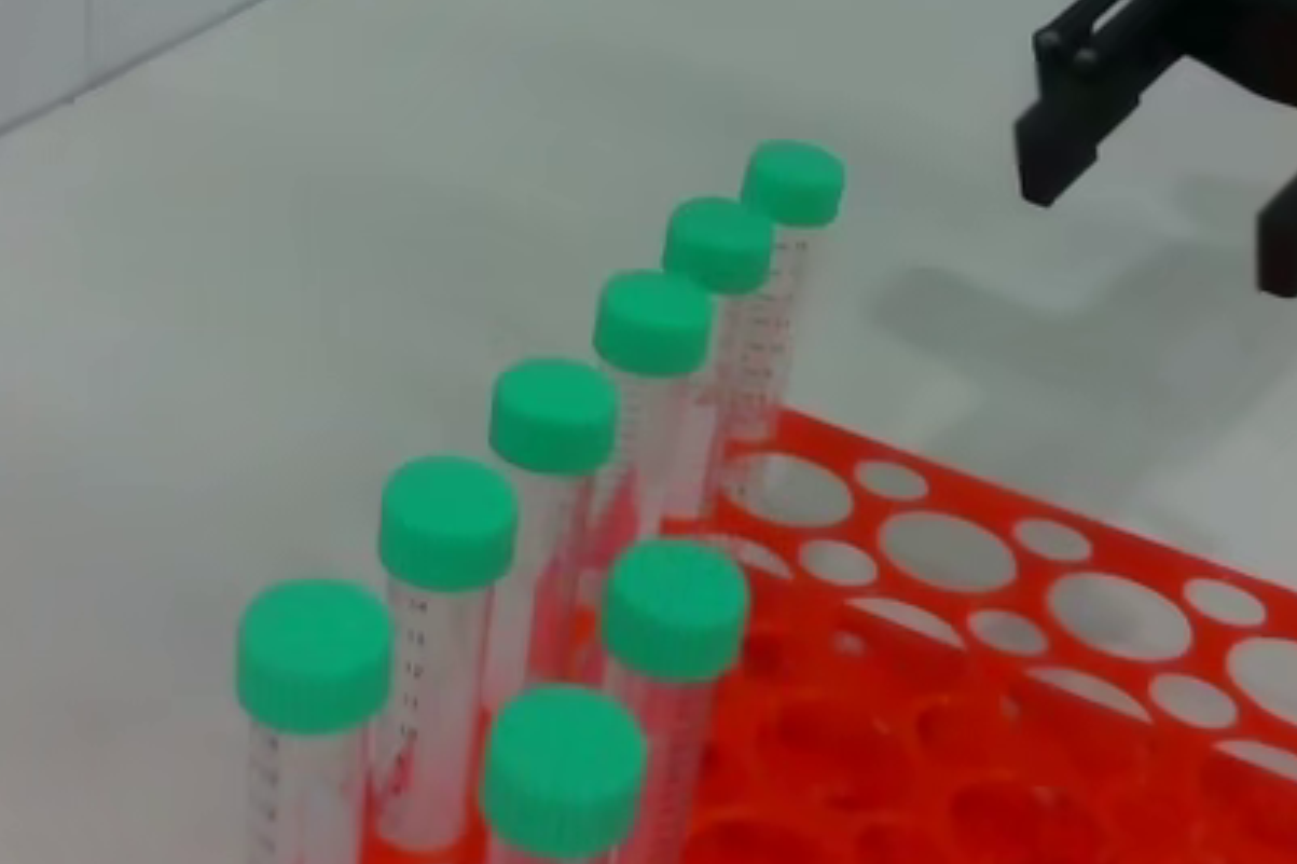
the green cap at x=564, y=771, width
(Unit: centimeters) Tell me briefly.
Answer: 2.0 cm
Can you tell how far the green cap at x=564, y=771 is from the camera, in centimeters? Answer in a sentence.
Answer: I'd say 24.6 cm.
